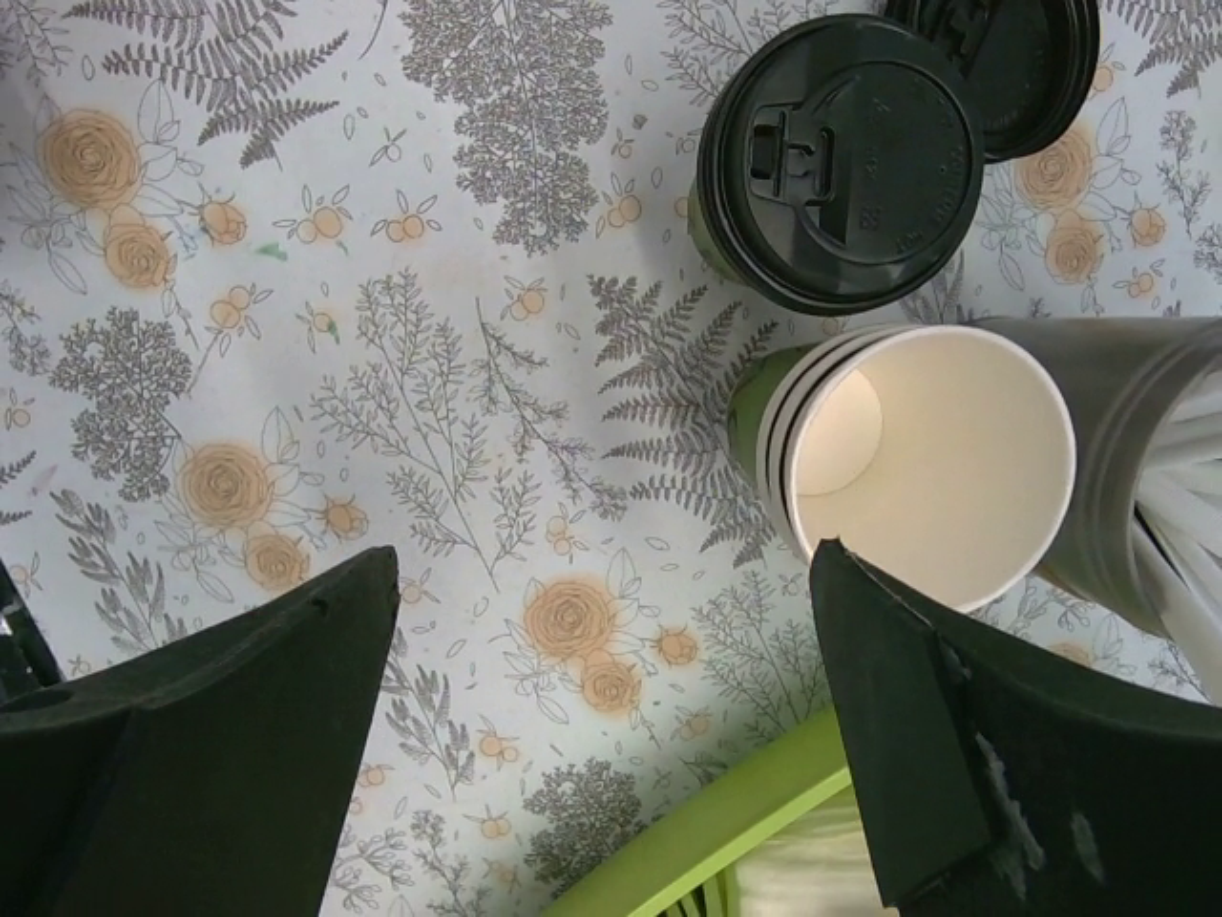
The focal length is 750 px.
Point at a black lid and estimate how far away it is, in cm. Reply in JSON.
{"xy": [842, 157], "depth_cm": 22.6}
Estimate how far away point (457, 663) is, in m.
0.369
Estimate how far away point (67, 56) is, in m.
0.304
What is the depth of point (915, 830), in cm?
10.0
